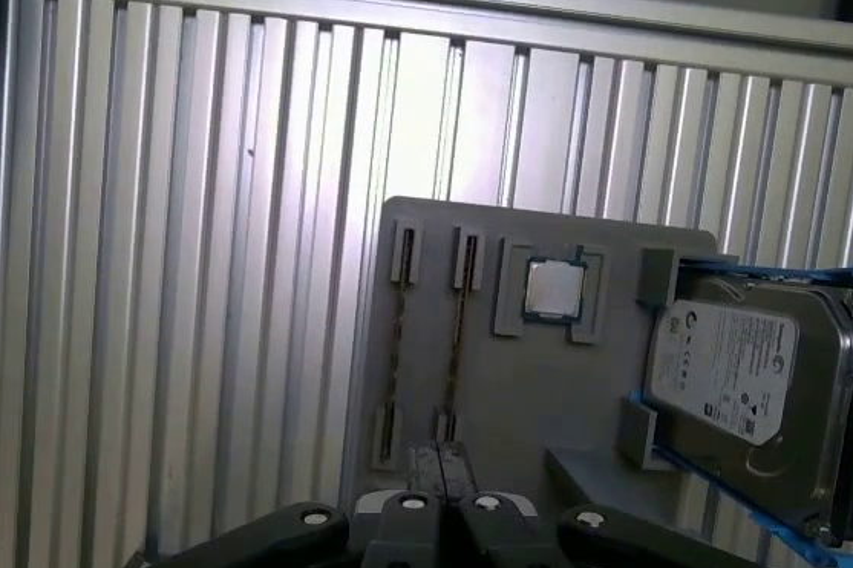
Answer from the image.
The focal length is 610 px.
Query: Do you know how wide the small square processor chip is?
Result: Approximately 1.3 inches
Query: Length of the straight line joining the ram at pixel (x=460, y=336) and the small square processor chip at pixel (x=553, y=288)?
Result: Approximately 2.4 inches
